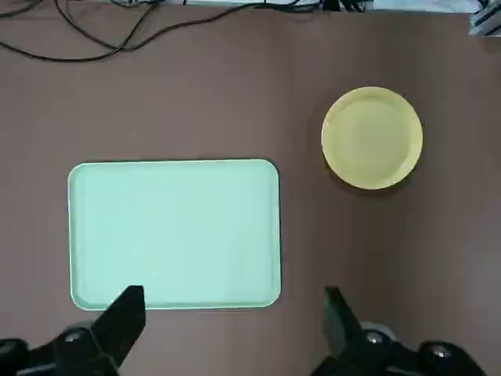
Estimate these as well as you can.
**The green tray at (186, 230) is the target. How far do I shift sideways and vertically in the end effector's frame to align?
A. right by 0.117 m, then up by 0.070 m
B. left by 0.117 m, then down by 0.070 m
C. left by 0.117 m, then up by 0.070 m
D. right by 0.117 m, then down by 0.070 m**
B

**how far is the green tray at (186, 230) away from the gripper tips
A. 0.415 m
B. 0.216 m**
A

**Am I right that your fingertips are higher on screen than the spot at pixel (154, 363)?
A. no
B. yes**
B

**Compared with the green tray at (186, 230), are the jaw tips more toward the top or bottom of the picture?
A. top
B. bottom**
B

